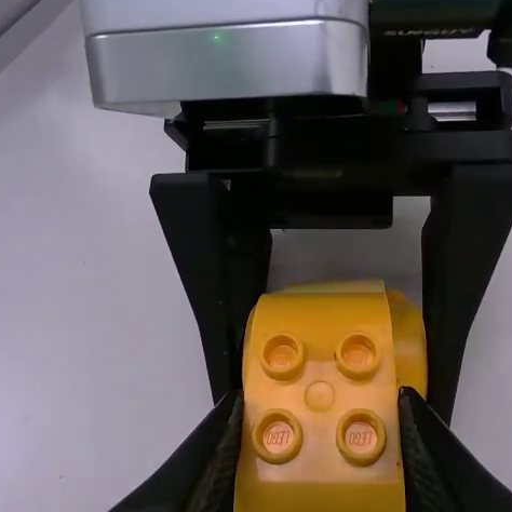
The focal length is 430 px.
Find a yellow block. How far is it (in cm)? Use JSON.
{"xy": [320, 463], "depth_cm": 8.4}
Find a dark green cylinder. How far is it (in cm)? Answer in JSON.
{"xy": [439, 12], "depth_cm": 7.8}
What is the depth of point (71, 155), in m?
0.239
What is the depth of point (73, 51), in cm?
31.5
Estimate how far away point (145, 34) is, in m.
0.060
